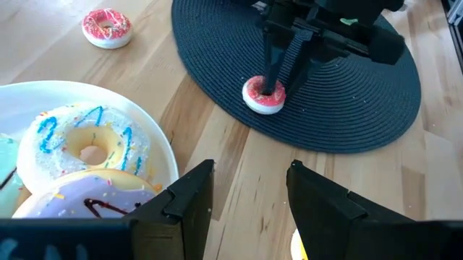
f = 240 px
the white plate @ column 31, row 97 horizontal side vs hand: Left
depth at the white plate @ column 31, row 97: 8 in
